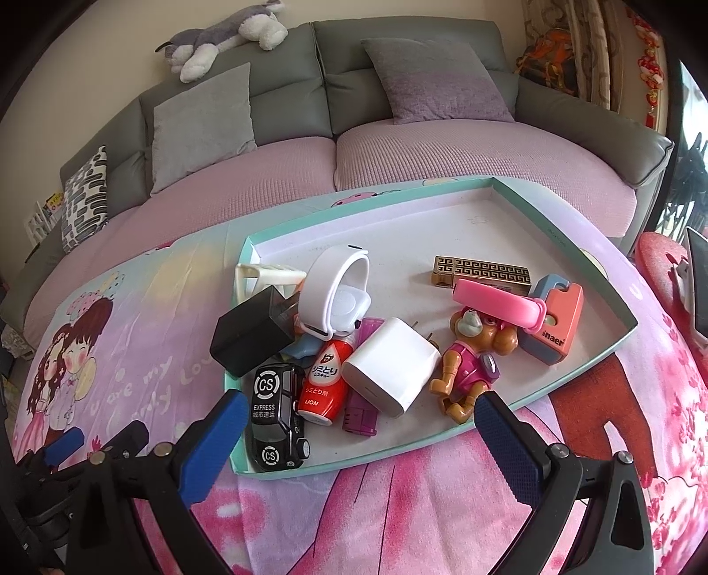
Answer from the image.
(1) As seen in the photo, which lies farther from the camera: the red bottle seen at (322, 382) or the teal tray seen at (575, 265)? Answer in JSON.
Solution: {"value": "teal tray"}
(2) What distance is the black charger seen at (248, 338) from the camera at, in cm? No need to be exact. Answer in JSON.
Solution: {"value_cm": 15}
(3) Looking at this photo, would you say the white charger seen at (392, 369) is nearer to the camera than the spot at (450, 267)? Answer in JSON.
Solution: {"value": true}
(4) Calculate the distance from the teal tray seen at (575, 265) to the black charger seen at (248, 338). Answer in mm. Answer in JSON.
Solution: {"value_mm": 267}
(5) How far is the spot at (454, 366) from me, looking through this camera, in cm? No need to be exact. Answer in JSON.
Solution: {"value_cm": 14}
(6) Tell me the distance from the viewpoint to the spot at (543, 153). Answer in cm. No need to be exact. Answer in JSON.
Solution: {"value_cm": 42}
